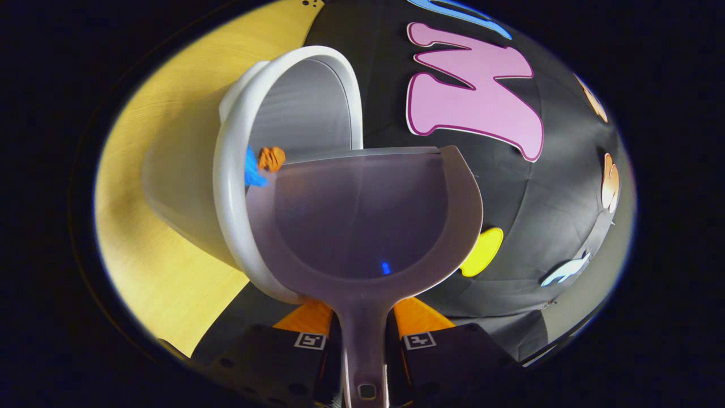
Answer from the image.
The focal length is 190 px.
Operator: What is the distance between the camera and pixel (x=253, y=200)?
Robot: 13.8 centimetres
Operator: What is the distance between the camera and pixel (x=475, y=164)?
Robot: 25.9 centimetres
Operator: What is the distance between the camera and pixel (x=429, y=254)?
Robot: 13.6 centimetres
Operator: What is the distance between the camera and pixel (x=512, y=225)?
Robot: 28.4 centimetres
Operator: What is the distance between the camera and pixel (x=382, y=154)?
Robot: 17.0 centimetres
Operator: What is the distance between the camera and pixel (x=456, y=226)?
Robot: 13.3 centimetres
